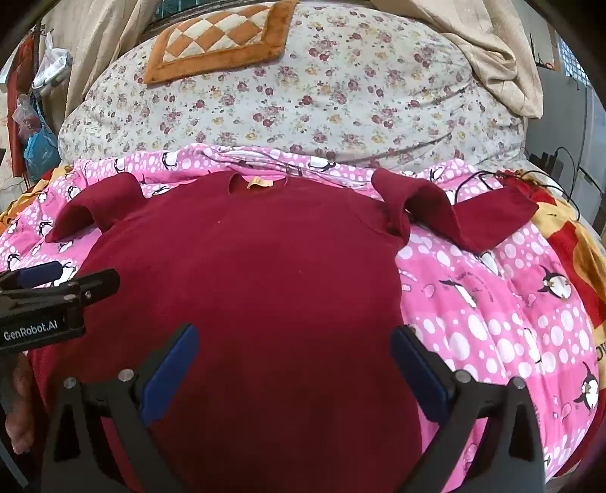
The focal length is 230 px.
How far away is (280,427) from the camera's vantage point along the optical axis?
104 millimetres

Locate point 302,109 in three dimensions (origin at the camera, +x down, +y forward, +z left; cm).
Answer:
(-32.3, 42.4, -2.2)

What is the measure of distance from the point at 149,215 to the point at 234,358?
0.878ft

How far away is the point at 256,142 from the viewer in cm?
41.9

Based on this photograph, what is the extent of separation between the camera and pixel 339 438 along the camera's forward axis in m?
0.097

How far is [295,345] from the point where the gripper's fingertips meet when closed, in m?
0.025

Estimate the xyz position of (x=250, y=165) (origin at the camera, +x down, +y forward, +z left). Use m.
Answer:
(-0.182, 0.420, 0.083)

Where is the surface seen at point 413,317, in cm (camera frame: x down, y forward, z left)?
(4.4, 15.4, -9.1)

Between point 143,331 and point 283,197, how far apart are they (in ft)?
0.842

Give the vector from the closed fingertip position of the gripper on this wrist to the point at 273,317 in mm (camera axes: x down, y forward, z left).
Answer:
(5, 34, 15)

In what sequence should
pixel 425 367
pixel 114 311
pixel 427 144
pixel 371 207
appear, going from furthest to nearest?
pixel 427 144, pixel 371 207, pixel 114 311, pixel 425 367

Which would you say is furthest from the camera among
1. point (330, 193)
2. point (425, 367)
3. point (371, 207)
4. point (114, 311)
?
point (330, 193)

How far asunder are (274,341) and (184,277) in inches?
4.10

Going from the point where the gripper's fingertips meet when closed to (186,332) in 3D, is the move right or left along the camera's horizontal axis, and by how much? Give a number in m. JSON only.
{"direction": "left", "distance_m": 0.051}

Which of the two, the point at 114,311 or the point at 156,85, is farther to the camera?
the point at 156,85

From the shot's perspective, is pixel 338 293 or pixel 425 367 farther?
pixel 338 293

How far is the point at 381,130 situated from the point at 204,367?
0.497m

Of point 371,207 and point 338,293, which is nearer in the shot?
point 338,293

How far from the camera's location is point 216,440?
0.316ft

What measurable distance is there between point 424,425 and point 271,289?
0.150 m

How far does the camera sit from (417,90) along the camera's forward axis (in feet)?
1.247

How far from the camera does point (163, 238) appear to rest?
243mm

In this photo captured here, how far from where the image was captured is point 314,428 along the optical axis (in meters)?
0.103

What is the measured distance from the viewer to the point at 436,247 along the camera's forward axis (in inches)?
9.39

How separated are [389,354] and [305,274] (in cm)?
9.5

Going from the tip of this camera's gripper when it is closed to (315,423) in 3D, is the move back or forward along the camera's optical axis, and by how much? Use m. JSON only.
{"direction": "back", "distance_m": 0.024}

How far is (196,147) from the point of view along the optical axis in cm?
40.7
